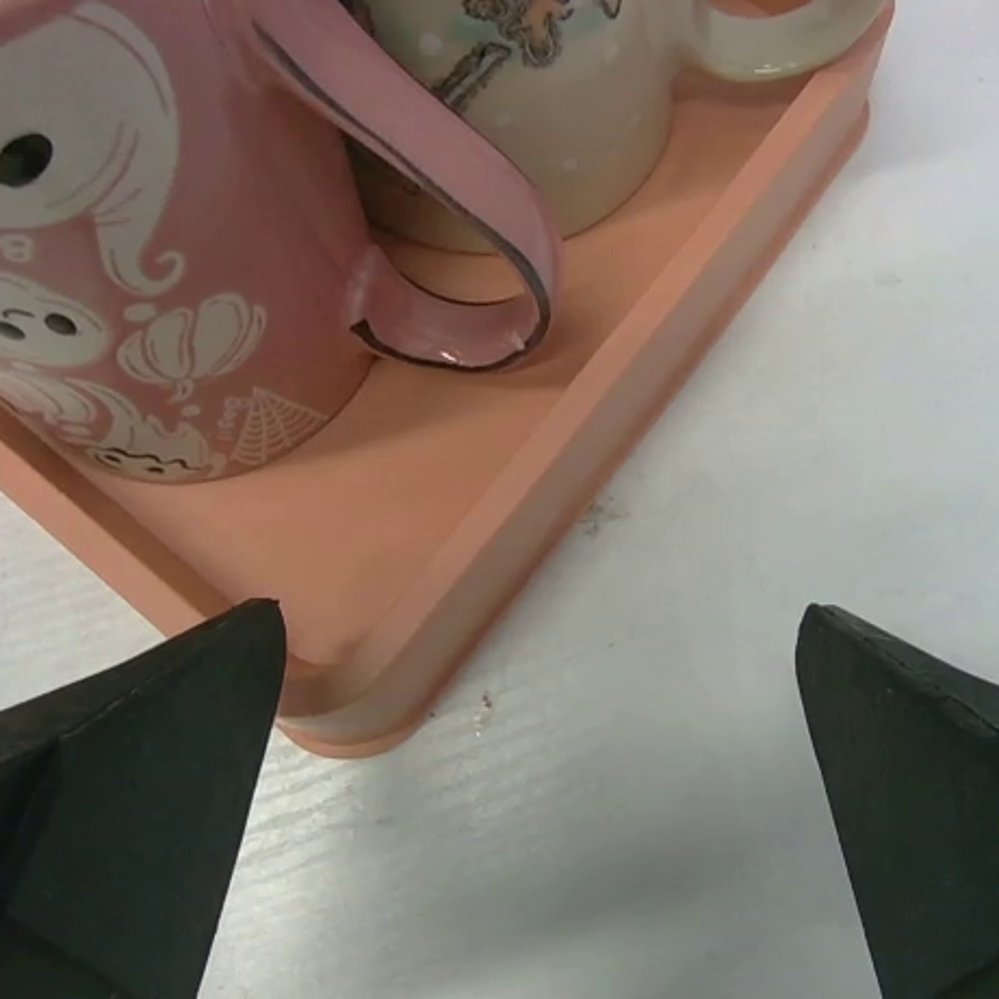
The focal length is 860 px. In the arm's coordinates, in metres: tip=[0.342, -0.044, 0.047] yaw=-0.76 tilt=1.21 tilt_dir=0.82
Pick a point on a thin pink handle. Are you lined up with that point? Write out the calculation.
Thin pink handle: pixel (313, 44)
Going straight down, the gripper lands at: (547, 668)
Error right in the picture ≈ -0.031 m
Error up in the picture ≈ 0.072 m
Picture right, in the arm's axes = (cos(yaw), sin(yaw)) = (cos(-0.76), sin(-0.76)) = (0.725, -0.689)
Picture up, in the arm's axes = (-sin(yaw), cos(yaw)) = (0.689, 0.725)
Move = error right × picture right + error up × picture up = -0.031 × (0.725, -0.689) + 0.072 × (0.689, 0.725) = (0.027, 0.074) m
Goal = tip + move = (0.342, -0.044) + (0.027, 0.074) = (0.369, 0.030) m
Length of the move = √(0.027² + 0.074²) = 0.079 m
Lined up (within 0.02 m)? 0.079 ≥ 0.02, so no
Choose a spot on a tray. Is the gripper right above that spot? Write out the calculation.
Tray: pixel (399, 529)
Going straight down, the gripper lands at: (547, 668)
Error right in the picture ≈ -0.033 m
Error up in the picture ≈ 0.028 m
Picture right, in the arm's axes = (cos(yaw), sin(yaw)) = (cos(-0.76), sin(-0.76)) = (0.725, -0.689)
Picture up, in the arm's axes = (-sin(yaw), cos(yaw)) = (0.689, 0.725)
Move = error right × picture right + error up × picture up = -0.033 × (0.725, -0.689) + 0.028 × (0.689, 0.725) = (-0.005, 0.043) m
Goal = tip + move = (0.342, -0.044) + (-0.005, 0.043) = (0.337, -0.001) m
Length of the move = √((-0.005)² + 0.043²) = 0.043 m
Lined up (within 0.02 m)? 0.043 ≥ 0.02, so no
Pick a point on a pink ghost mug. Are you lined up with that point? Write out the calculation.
Pink ghost mug: pixel (115, 217)
Going straight down, the gripper lands at: (547, 668)
Error right in the picture ≈ -0.059 m
Error up in the picture ≈ 0.047 m
Picture right, in the arm's axes = (cos(yaw), sin(yaw)) = (cos(-0.76), sin(-0.76)) = (0.725, -0.689)
Picture up, in the arm's axes = (-sin(yaw), cos(yaw)) = (0.689, 0.725)
Move = error right × picture right + error up × picture up = -0.059 × (0.725, -0.689) + 0.047 × (0.689, 0.725) = (-0.010, 0.075) m
Goal = tip + move = (0.342, -0.044) + (-0.010, 0.075) = (0.332, 0.031) m
Length of the move = √((-0.010)² + 0.075²) = 0.076 m
Lined up (within 0.02 m)? 0.076 ≥ 0.02, so no
